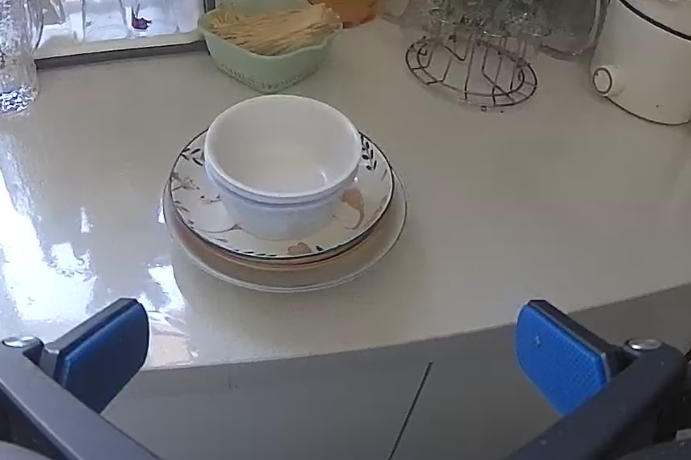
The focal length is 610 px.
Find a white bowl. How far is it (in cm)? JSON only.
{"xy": [278, 149], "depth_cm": 50.7}
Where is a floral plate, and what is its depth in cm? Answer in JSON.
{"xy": [198, 203], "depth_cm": 49.7}
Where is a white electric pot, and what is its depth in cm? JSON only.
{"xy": [659, 51], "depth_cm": 64.9}
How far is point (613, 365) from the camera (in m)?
0.098
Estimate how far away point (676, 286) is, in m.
0.505
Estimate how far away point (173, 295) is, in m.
0.458
